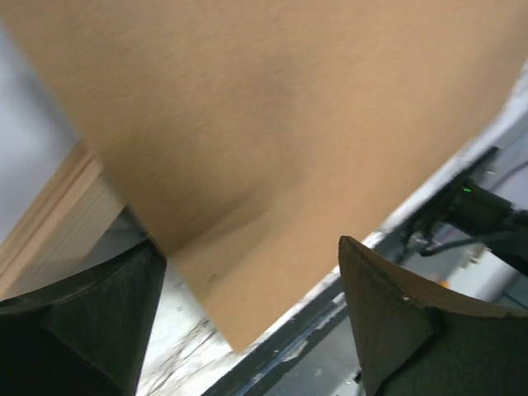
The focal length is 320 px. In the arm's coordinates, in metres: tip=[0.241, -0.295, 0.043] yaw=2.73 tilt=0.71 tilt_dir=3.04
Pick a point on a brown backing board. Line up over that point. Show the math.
Brown backing board: at (261, 129)
Where the gripper would land: (232, 224)
Offset right in the image ≈ 0.017 m
Offset up in the image ≈ 0.046 m
Image right, in the arm's axes = (cos(yaw), sin(yaw)) = (cos(2.73), sin(2.73)) = (-0.916, 0.400)
Image up, in the arm's axes = (-sin(yaw), cos(yaw)) = (-0.400, -0.916)
Move = offset right × image right + offset up × image up = 0.017 × (-0.916, 0.400) + 0.046 × (-0.400, -0.916) = (-0.034, -0.035) m
New position = tip + move = (0.241, -0.295) + (-0.034, -0.035) = (0.207, -0.330) m
Distance to move = √((-0.034)² + (-0.035)²) = 0.049 m
Lined up before moving (within 0.02 m)? 0.049 ≥ 0.02, so no
